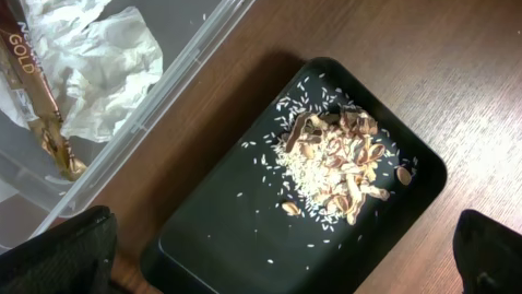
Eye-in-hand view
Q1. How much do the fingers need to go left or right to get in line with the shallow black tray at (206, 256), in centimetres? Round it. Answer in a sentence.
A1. Seen from the wrist camera, the shallow black tray at (206, 256) is offset from the fingertips by 8 cm to the left.

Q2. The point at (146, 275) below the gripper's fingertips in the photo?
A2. Yes.

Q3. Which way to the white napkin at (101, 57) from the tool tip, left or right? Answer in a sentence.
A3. To grasp the white napkin at (101, 57), the jaws have to slide left.

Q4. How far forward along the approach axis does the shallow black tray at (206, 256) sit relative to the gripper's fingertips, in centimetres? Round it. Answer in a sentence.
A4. Along the gripper's pointing direction, the shallow black tray at (206, 256) lies ahead of the fingertips by 19 cm.

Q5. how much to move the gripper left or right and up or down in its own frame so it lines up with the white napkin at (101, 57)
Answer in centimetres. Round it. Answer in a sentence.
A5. Aligning the claw with the white napkin at (101, 57) in the gripper frame takes 17 cm to the left and 3 cm down.

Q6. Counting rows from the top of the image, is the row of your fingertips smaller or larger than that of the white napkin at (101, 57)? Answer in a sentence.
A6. The row number is larger for the fingertips.

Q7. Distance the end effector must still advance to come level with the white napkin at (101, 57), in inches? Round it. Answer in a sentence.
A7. The remaining forward travel before the fingers are even with the white napkin at (101, 57) is 9 in.

